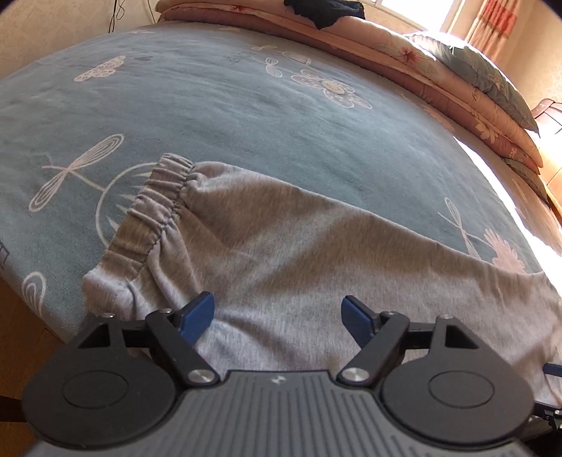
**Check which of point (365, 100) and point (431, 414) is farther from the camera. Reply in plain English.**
Between point (365, 100) and point (431, 414), the more distant from the lens is point (365, 100).

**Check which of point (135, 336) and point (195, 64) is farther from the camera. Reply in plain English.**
Between point (135, 336) and point (195, 64), the more distant from the lens is point (195, 64).

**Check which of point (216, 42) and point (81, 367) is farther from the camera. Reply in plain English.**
Between point (216, 42) and point (81, 367), the more distant from the lens is point (216, 42).

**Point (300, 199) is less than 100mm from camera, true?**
No

